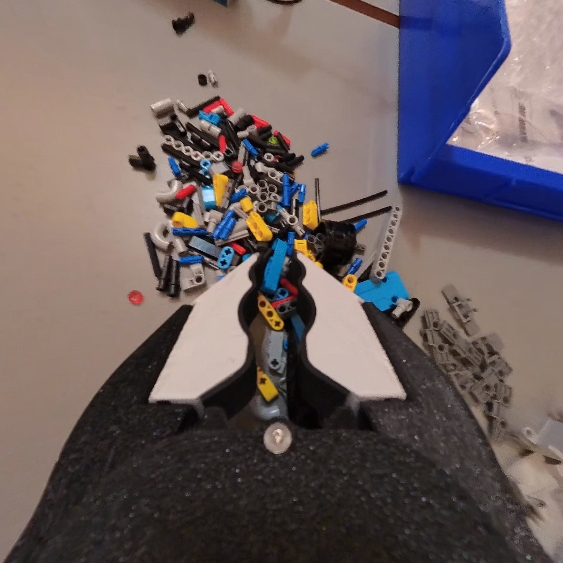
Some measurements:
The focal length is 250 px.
> Can you tell if the point at <522, 323> is more than 470 millimetres away from the camera?
No.
> The point at <522, 323> from the point at <76, 315>, distance, in millimeters?
322 millimetres.
> Say whether the point at <108, 304> is located less than 200 millimetres from the camera that shot this.
Yes.
> Let me check the distance from the point at <361, 7> to the point at <238, 275>. (in millimeters)
350 millimetres.
> Find the distance between the point at <108, 304> and the point at <484, 380>. (in millimeters)
255 millimetres.
> I need to know which is nearer the camera, the point at <76, 315> or the point at <532, 60>.
The point at <76, 315>.
> Give the range difference of the point at <361, 7> relative to the point at <238, 275>. (in millimeters)
156 millimetres.
> Give the depth of the point at <484, 380> relative to the camera. (in millimeters)
173 millimetres.
